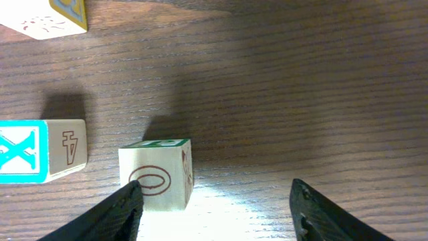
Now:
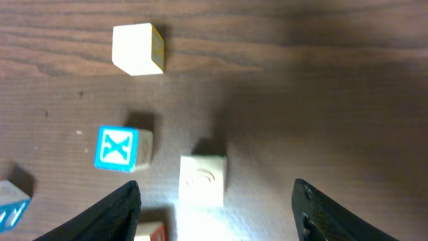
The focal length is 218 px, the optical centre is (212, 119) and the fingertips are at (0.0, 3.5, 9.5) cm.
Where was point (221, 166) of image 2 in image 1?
[178, 156]
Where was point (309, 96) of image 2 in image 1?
[295, 45]
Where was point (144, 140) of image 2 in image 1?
[66, 134]
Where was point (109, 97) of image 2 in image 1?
[13, 76]
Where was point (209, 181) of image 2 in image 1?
[162, 181]
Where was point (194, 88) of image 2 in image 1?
[134, 49]
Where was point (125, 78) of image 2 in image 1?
[32, 45]
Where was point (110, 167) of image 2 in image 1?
[12, 180]
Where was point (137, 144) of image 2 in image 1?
[48, 142]
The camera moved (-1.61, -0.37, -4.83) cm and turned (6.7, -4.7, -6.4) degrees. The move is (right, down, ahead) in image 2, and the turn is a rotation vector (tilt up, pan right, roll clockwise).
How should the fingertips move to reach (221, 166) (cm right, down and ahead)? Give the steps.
In image 1: (178, 156)
Lens distortion: small
With the camera's turn undone = (178, 156) rotated by (-6.7, 4.7, 6.4) degrees = (190, 179)
Shift in x = 190 - 221 = -31 px
Pixels from centre = 190 - 212 = -22 px
Depth = (focal length × move right - pixels from centre × move ahead) / shift = (218 × (-1.61) - (-22) × (-4.83)) / (-31) = (-350.98 - 106.26) / (-31) = -457.24 / (-31) = 14.7 cm
Right of the camera = (x - centre x) × depth / focal length = (221 - 212) × 14.7 / 218 = 0.6 cm
Down from the camera = (y - centre y) × depth / focal length = (166 - 119) × 14.7 / 218 = 3.2 cm
Offset = (right, down, depth) - fingertips = (0.6, 3.2, 14.7) - (0.0, 3.5, 9.5) = (0.6, -0.3, 5.2) cm
If I closed now, would that point be between the fingertips? no
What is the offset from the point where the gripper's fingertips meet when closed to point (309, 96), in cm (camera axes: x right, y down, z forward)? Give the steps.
In image 1: (295, 45)
Lens distortion: small
With the camera's turn undone = (295, 45) rotated by (-6.7, 4.7, 6.4) degrees = (320, 81)
Shift in y = 81 - 96 = -15 px
Pixels from centre = 81 - 119 = -38 px
Depth = (focal length × move down - pixels from centre × move ahead) / shift = (218 × (-0.37) - (-38) × (-4.83)) / (-15) = (-80.66 - 183.54) / (-15) = -264.2 / (-15) = 17.6 cm
Right of the camera = (x - centre x) × depth / focal length = (309 - 212) × 17.6 / 218 = 7.8 cm
Down from the camera = (y - centre y) × depth / focal length = (96 - 119) × 17.6 / 218 = -1.9 cm
Offset = (right, down, depth) - fingertips = (7.8, -1.9, 17.6) - (0.0, 3.5, 9.5) = (7.8, -5.4, 8.1) cm
If I closed now, would that point be between the fingertips? no
